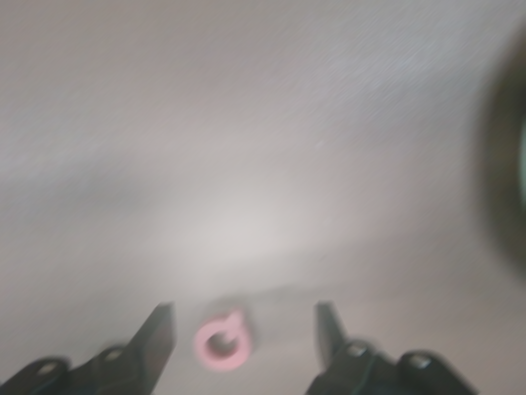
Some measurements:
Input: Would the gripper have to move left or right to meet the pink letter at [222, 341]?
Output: left
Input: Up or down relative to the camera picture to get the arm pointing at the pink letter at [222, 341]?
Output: down
